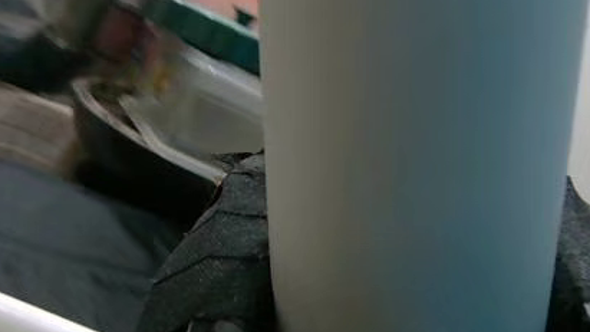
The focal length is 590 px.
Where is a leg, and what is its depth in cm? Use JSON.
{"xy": [424, 49], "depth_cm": 5.3}
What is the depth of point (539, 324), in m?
0.062
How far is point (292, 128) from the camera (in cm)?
5.7
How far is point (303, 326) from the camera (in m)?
0.061
